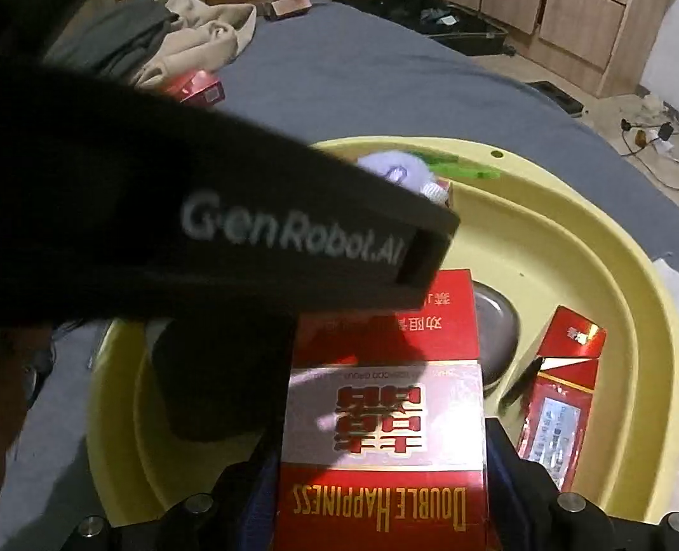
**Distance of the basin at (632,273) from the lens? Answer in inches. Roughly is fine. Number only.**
6

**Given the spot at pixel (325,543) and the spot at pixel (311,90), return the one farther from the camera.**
spot at pixel (311,90)

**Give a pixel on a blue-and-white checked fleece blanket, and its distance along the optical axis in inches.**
Not in the image

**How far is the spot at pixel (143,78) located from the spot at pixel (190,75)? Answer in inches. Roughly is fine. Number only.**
2

